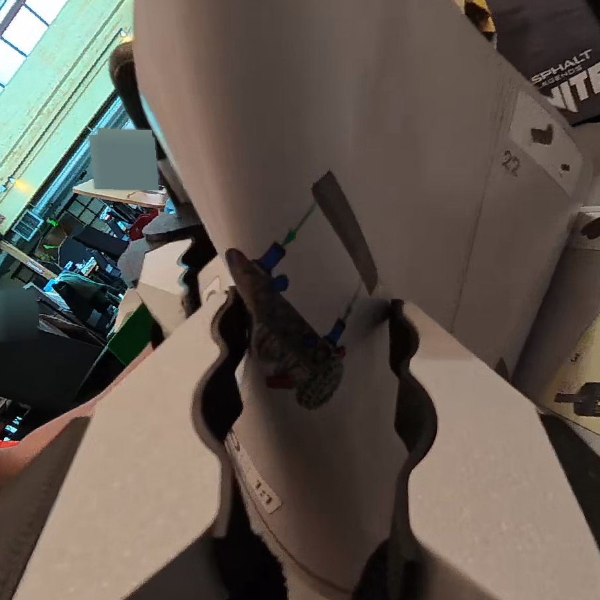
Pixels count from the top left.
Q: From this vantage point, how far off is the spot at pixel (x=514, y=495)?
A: Somewhere near 7.3 centimeters.
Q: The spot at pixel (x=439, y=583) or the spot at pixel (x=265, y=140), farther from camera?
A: My answer is the spot at pixel (x=265, y=140).
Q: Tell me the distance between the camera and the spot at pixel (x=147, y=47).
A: The spot at pixel (x=147, y=47) sits about 11.3 centimeters away.
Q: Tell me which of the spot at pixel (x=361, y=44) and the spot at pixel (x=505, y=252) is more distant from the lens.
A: The spot at pixel (x=505, y=252) is the farther one.
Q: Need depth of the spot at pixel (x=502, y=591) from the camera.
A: Roughly 6.0 centimeters.
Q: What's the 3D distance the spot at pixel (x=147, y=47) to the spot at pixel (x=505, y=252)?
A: Close to 13.0 centimeters.
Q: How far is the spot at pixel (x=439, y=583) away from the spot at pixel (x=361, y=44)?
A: Somewhere around 11.2 centimeters.
